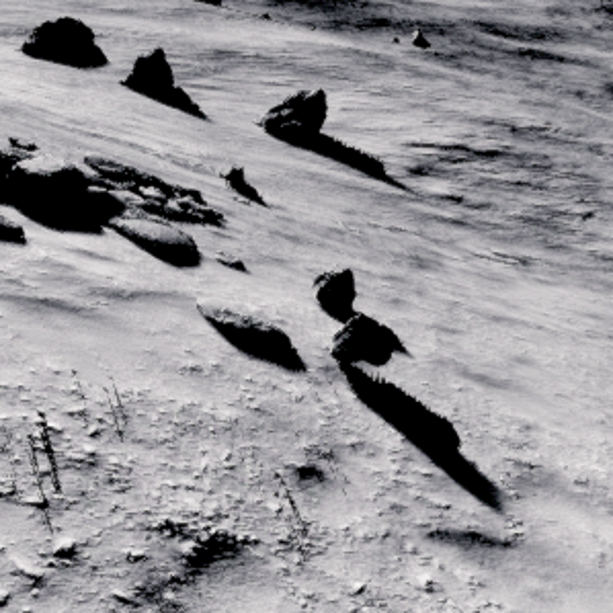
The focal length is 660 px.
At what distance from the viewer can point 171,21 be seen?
2451 inches

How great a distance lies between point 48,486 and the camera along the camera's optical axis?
357 cm

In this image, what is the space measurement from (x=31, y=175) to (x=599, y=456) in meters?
7.89

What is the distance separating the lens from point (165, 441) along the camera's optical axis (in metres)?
4.53

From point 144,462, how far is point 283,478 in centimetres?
110

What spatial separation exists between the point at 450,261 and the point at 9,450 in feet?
49.1

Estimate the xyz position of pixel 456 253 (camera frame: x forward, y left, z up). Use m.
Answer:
(18.73, -3.83, 1.40)

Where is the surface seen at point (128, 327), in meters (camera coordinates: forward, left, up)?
(5.99, 1.70, -0.20)

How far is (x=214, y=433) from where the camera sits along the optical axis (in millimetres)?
4940

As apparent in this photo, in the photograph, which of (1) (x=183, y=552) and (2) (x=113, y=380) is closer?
(1) (x=183, y=552)

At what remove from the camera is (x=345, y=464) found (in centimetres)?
542

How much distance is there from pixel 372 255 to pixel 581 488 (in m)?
8.84

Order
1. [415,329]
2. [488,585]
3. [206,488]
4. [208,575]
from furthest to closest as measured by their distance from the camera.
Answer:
[415,329], [488,585], [206,488], [208,575]

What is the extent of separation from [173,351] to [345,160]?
22.8 metres

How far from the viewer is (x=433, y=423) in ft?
23.2

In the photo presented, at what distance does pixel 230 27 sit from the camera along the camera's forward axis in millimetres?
64593

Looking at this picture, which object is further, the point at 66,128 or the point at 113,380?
the point at 66,128

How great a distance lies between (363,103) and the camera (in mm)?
40826

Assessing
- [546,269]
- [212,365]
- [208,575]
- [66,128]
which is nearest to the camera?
[208,575]

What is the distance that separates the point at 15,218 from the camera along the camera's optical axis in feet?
25.6

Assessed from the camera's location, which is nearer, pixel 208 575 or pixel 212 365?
pixel 208 575

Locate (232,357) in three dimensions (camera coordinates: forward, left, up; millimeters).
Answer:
(6389, 753, -507)

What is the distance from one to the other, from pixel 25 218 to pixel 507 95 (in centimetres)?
5489
